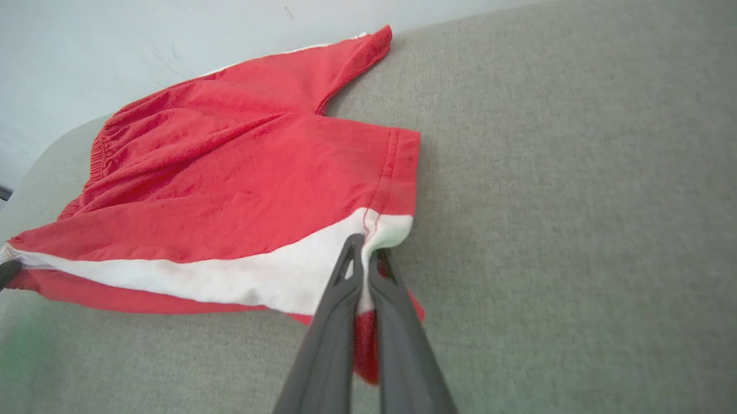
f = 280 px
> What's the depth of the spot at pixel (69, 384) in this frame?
196 millimeters
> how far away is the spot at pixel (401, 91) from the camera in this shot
218 millimeters
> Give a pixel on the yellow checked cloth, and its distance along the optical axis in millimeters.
The camera can't see the yellow checked cloth from here.
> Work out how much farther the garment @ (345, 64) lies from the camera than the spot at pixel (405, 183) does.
83 millimeters
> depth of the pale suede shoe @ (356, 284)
I can't tell, because I don't see any pale suede shoe.
